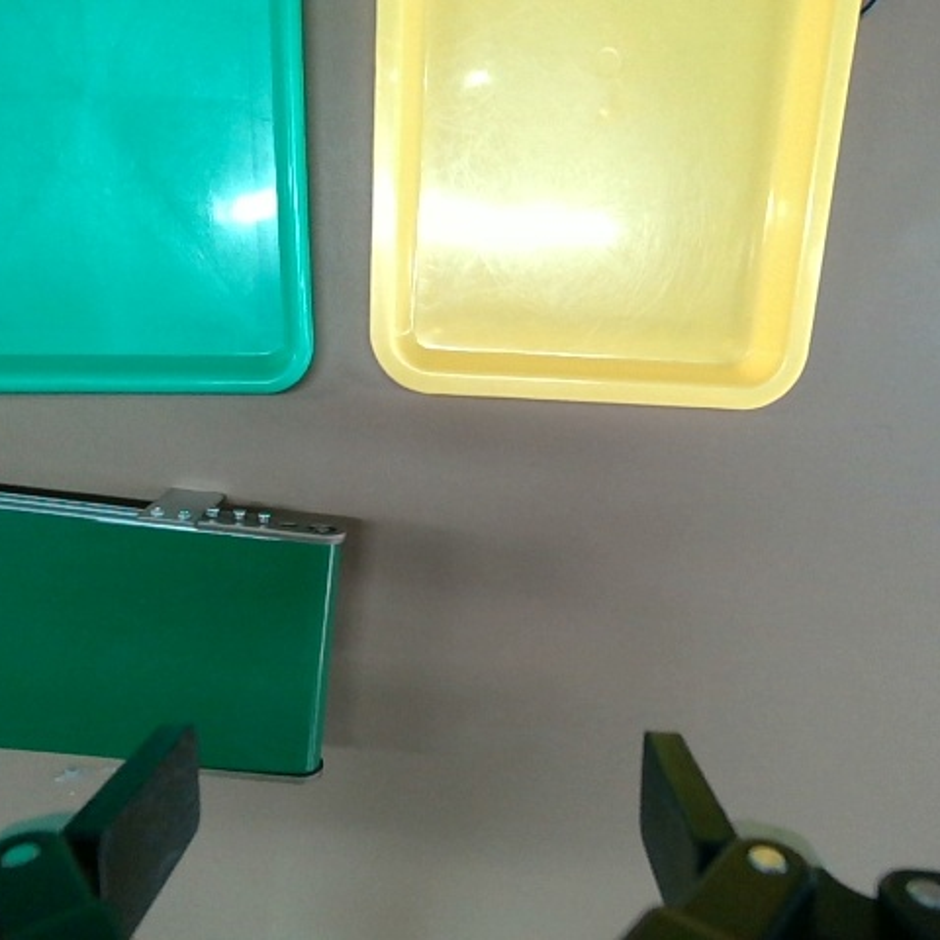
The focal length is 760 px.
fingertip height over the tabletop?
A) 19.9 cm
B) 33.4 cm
B) 33.4 cm
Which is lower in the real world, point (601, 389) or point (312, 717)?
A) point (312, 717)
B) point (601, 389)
B) point (601, 389)
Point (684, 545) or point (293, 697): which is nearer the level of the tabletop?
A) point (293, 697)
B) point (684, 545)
B) point (684, 545)
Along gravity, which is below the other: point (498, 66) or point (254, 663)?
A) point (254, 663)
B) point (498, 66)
B) point (498, 66)
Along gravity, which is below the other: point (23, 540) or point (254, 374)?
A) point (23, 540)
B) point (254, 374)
B) point (254, 374)
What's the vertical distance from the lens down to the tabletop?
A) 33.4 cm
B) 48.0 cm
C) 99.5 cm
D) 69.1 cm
B) 48.0 cm
